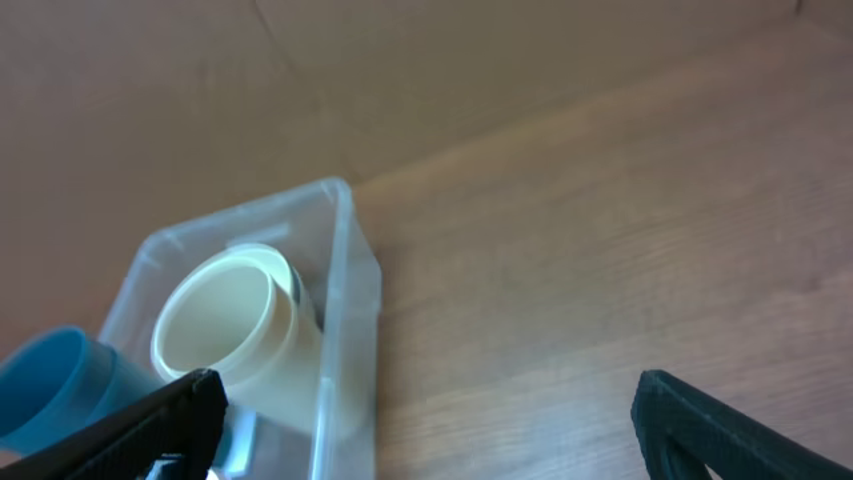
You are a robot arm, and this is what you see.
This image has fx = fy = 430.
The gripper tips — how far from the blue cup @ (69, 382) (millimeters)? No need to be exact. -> 344
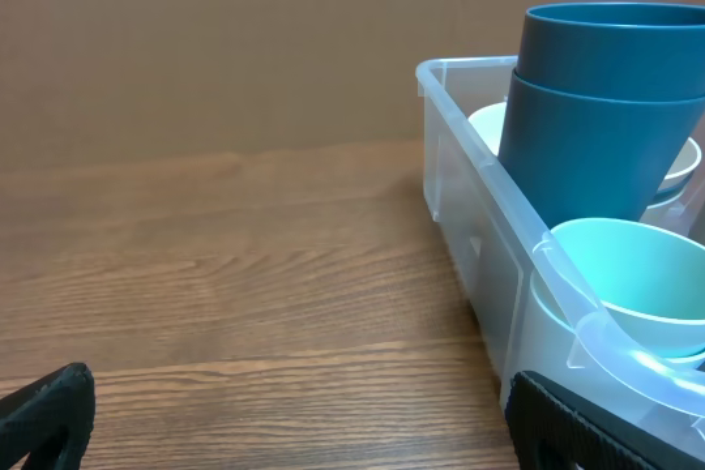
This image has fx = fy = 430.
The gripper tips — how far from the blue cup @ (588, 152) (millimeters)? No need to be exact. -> 196
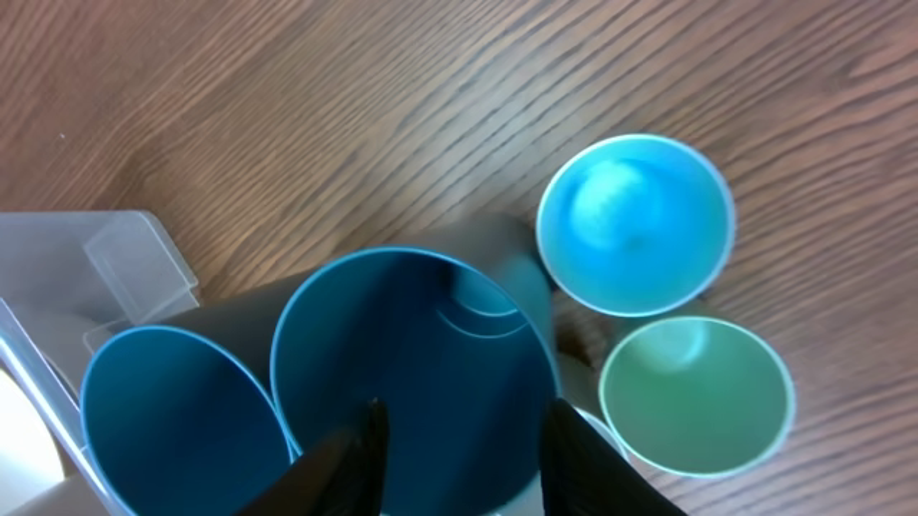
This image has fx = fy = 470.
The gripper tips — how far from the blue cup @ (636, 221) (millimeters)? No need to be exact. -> 209
